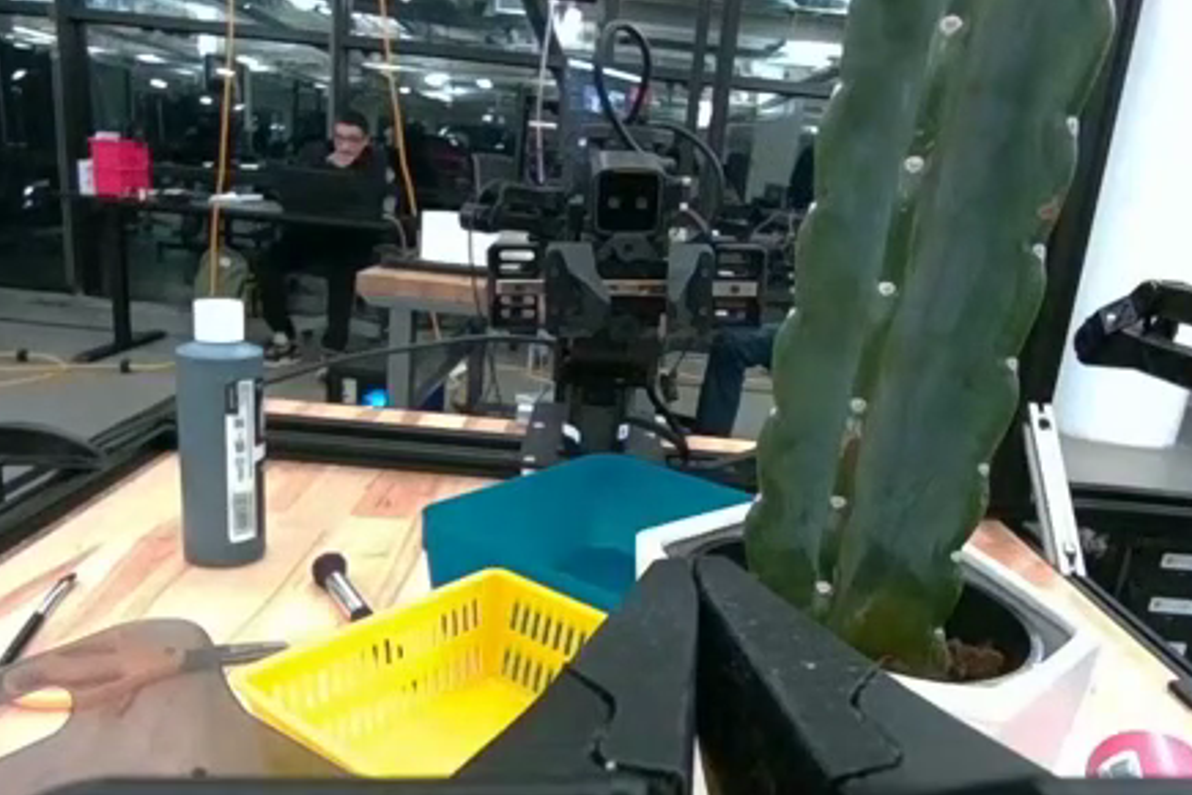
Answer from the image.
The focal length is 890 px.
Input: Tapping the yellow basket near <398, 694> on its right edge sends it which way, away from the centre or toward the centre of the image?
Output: Away from the centre
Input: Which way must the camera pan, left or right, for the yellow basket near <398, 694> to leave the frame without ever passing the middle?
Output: Right
